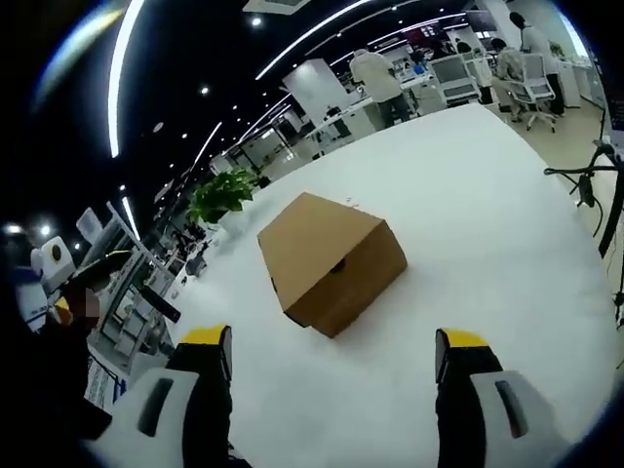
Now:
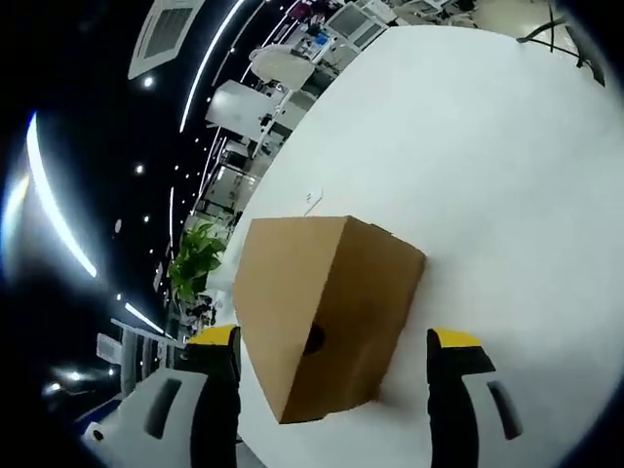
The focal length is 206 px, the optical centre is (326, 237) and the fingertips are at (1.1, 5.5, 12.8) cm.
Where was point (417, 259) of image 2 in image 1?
[403, 263]
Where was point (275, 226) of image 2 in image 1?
[323, 204]
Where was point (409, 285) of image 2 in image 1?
[392, 274]
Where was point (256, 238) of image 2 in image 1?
[302, 206]
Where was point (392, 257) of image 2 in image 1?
[391, 253]
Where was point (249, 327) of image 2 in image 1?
[273, 257]
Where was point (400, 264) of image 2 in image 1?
[393, 259]
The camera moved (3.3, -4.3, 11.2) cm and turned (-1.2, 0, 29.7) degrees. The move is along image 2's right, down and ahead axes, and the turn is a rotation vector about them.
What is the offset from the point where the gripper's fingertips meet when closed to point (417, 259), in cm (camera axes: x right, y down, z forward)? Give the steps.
In image 1: (403, 263)
Lens distortion: too large to triangulate
Estimated depth ≈ 15.2 cm
Right of the camera ≈ 7.2 cm
Down from the camera ≈ 1.7 cm
From the fingertips = (right, down, depth) − fingertips = (7.2, 1.7, 15.2) − (1.1, 5.5, 12.8) = (6.1, -3.8, 2.4) cm
If I closed now, would that point be between the fingertips? no
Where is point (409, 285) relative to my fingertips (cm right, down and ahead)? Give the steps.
In image 1: (392, 274)
Lens distortion: small
Corrected for the turn = (392, 274) rotated by (1.2, 0, -29.7) degrees = (400, 232)
Disparity in y = 232 − 285 = -53 px
Pixels from centre = 232 − 237 = -5 px
Depth = (focal length × move down − pixels from centre × move ahead) / disparity = (206 × (-4.3) − (-5) × 11.2) / (-53) = (-885.8 − (-56)) / (-53) = -829.8 / (-53) = 15.7 cm
Right of the camera ≈ 6.9 cm
Down from the camera ≈ 3.9 cm
From the fingertips = (right, down, depth) − fingertips = (6.9, 3.9, 15.7) − (1.1, 5.5, 12.8) = (5.8, -1.6, 2.9) cm
If I closed now, would that point be between the fingertips? no
